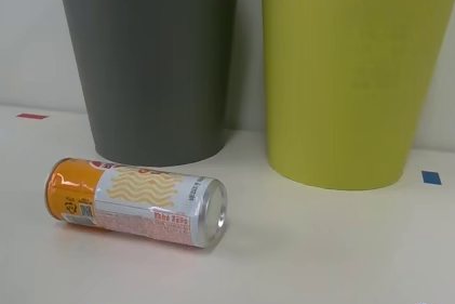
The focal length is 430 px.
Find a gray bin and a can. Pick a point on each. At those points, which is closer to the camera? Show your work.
Gray bin: pixel (151, 32), depth ≈ 40.3 cm
Can: pixel (151, 203), depth ≈ 30.4 cm
Depths: 30.4 < 40.3
Answer: can
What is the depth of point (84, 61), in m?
0.435
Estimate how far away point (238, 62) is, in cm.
56.8
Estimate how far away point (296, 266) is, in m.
0.312
